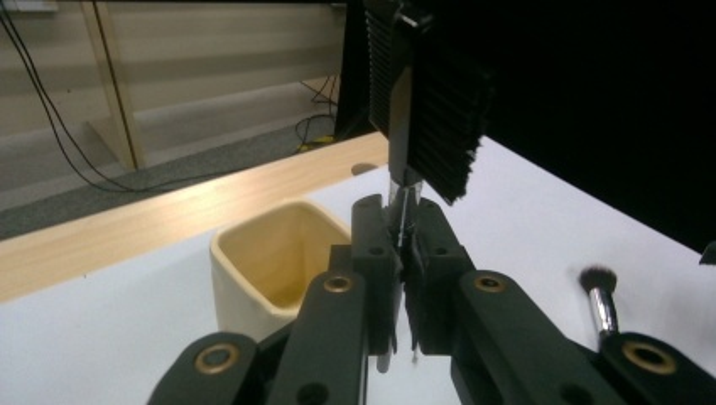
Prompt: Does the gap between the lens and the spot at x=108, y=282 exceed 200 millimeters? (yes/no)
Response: yes

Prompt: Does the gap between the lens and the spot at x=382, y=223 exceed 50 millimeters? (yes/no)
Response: yes

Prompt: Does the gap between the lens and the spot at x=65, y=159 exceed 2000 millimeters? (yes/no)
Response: no

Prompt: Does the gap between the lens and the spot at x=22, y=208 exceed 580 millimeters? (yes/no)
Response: yes

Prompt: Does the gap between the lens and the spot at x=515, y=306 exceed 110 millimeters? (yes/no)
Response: no

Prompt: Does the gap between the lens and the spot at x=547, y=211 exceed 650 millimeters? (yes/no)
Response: no

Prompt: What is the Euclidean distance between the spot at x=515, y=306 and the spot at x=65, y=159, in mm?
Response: Just about 1580 millimeters.

